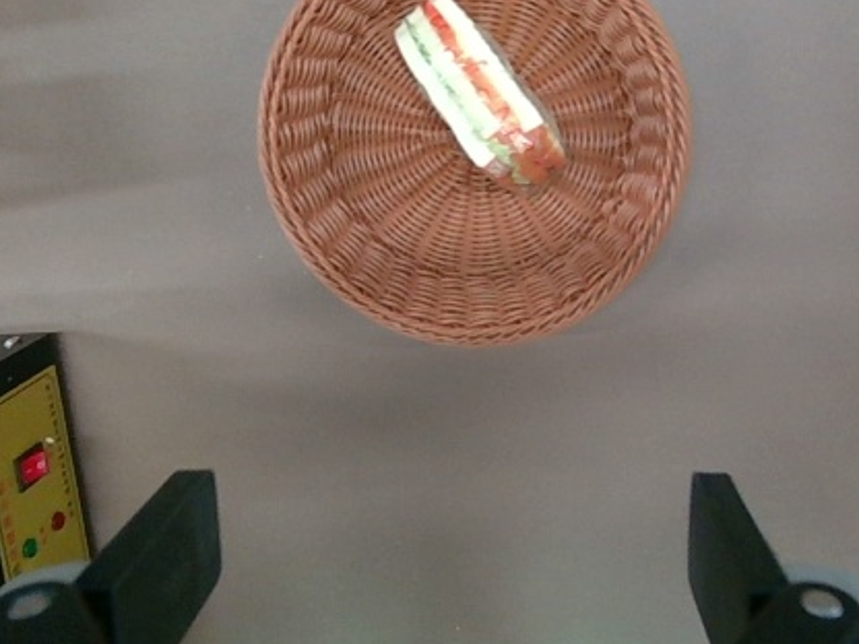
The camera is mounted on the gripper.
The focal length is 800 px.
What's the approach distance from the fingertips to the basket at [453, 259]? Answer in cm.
44.0 centimetres

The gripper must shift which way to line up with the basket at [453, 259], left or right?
left

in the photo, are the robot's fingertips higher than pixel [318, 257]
no

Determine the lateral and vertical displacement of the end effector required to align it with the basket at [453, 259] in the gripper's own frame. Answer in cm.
3.5 centimetres left, 4.5 centimetres down

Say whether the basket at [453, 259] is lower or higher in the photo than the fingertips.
higher

